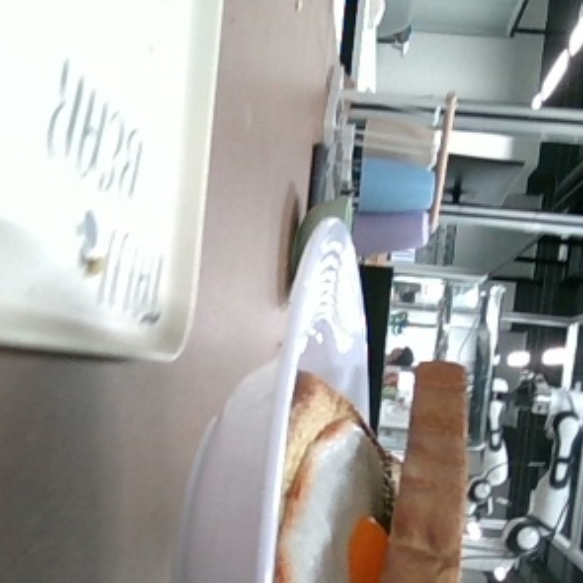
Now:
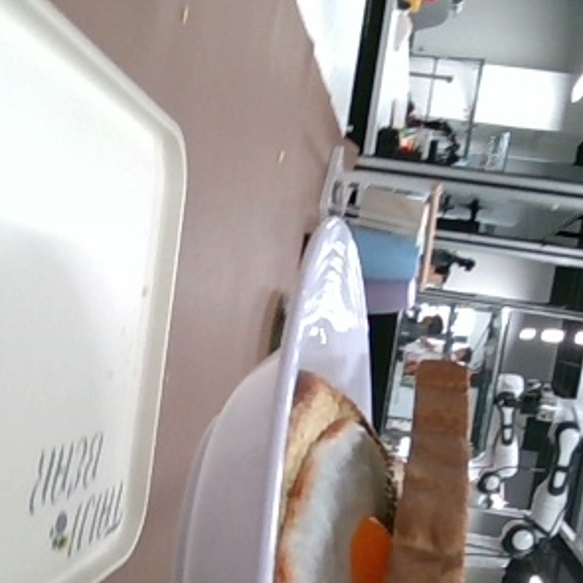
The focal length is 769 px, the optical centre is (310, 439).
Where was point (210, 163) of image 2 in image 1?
out of view
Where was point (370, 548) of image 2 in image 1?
moved
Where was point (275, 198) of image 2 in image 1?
[293, 56]
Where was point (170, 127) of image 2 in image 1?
out of view
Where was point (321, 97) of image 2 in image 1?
out of view
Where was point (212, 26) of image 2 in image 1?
out of view
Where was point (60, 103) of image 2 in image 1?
out of view
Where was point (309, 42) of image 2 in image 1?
out of view
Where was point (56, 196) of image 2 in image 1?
out of view
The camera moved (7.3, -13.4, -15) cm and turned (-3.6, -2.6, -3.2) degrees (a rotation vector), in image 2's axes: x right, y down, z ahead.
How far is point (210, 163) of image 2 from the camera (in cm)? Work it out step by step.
Same point in image 1: out of view, so can't triangulate
Depth ≈ 56.8 cm
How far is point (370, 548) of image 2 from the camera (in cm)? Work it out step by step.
Same point in image 1: it moved, so can't triangulate
Depth ≈ 21.8 cm
